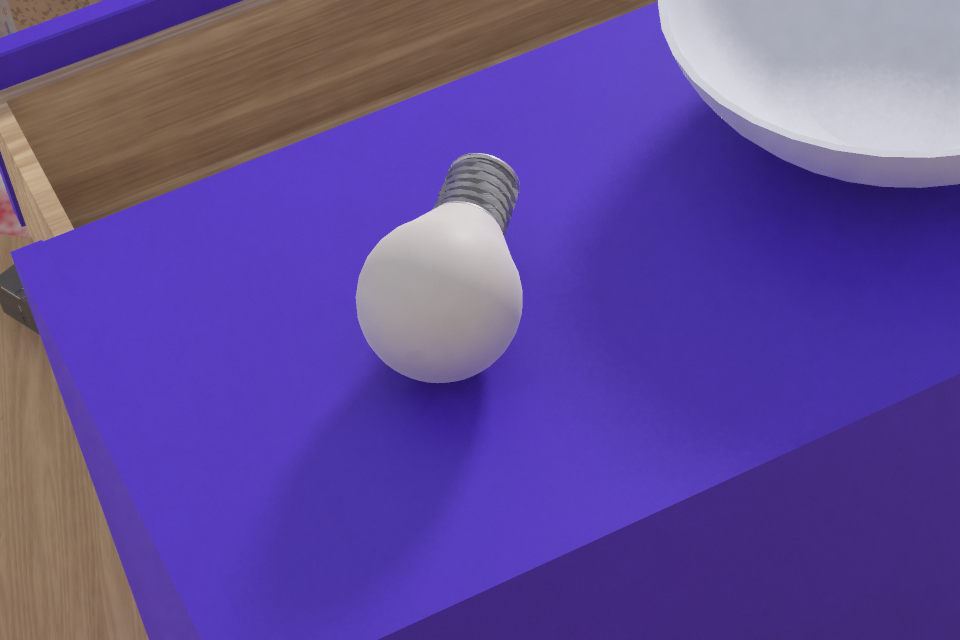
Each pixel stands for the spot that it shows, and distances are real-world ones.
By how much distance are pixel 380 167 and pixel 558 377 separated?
12.6cm

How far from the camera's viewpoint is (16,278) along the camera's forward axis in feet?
3.928

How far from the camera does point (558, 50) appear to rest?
2.665 ft

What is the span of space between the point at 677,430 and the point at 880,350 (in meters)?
0.073

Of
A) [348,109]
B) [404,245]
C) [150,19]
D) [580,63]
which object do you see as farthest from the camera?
[348,109]

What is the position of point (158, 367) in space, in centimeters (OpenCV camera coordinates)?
(-10.8, 1.6, 71.7)

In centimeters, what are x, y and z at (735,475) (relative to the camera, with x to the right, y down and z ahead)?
(7.9, 4.8, 66.0)

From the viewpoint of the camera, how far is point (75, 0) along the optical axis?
3.863 feet

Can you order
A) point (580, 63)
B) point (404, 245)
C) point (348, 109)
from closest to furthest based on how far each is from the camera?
point (404, 245), point (580, 63), point (348, 109)

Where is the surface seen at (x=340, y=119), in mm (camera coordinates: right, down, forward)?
(-62, -90, 956)

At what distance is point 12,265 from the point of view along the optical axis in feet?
3.954

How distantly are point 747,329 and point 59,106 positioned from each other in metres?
0.334

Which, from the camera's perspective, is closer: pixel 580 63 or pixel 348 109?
pixel 580 63

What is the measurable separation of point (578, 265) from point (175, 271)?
141 mm

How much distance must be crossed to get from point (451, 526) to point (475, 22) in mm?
362

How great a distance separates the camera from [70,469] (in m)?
1.130

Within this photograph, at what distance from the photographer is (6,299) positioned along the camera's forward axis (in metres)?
1.202

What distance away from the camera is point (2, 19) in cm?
128.9

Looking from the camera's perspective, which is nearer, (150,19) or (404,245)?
(404,245)

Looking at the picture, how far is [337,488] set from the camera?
2.204 ft

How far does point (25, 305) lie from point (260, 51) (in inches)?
13.09

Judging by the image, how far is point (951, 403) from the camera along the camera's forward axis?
688 mm
